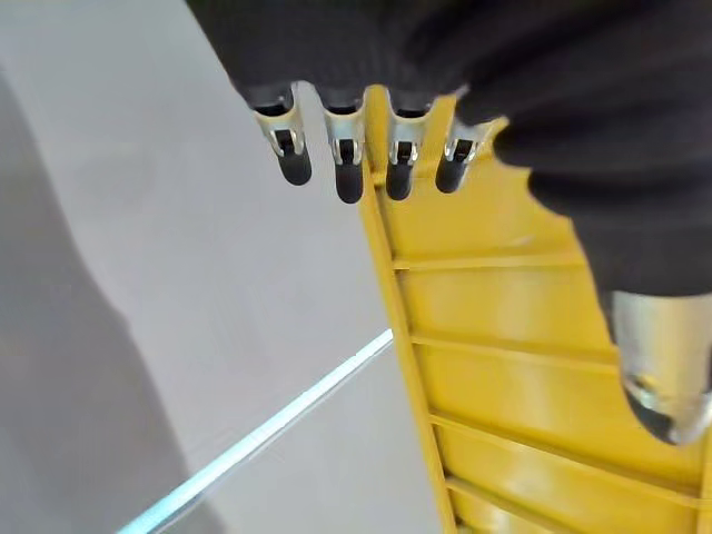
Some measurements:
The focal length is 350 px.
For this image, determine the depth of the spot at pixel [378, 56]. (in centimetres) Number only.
6.5
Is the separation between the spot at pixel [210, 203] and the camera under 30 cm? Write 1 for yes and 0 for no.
0
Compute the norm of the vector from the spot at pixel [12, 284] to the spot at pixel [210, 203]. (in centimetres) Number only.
24.3
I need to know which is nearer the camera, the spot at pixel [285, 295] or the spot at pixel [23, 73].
spot at pixel [23, 73]
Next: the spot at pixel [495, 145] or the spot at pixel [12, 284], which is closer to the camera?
spot at pixel [495, 145]
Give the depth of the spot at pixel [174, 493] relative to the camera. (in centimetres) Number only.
51.1
